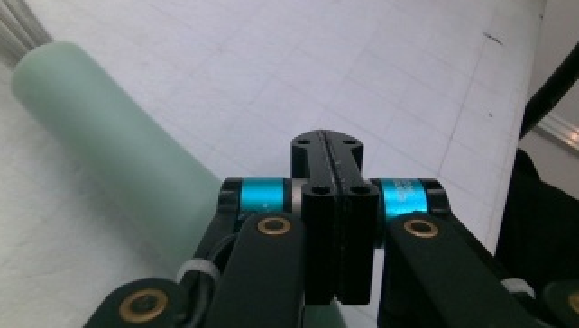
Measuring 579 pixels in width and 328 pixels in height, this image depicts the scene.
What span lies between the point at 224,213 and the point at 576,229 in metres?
0.241

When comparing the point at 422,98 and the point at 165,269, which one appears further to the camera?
the point at 422,98

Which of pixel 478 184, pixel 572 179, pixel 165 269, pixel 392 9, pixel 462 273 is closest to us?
pixel 462 273

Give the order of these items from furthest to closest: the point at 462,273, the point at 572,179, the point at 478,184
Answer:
the point at 572,179, the point at 478,184, the point at 462,273

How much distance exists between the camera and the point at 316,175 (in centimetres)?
8.7

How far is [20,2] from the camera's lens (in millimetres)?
129

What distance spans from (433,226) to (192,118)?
8.7 centimetres

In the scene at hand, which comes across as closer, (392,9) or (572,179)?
(392,9)

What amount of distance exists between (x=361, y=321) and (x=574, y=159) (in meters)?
1.316

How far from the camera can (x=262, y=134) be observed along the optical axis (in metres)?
0.135

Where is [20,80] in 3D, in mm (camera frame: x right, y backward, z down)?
(-65, -92, -20)

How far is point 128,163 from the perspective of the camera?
0.089 meters

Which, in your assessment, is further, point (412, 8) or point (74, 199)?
point (412, 8)

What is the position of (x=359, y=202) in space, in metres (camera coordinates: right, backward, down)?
(0.014, -0.080, 0.008)

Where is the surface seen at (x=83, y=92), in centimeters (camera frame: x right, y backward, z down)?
(-5.0, -9.2, -1.7)

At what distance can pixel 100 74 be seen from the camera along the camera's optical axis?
96mm

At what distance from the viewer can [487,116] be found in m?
0.167

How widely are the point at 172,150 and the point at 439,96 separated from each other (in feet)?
0.393

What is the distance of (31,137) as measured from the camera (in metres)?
0.114

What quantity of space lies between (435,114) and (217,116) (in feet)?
0.291

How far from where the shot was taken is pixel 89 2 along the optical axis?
0.469 feet

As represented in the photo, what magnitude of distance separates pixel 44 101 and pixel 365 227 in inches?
3.14

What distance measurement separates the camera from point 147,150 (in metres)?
0.091
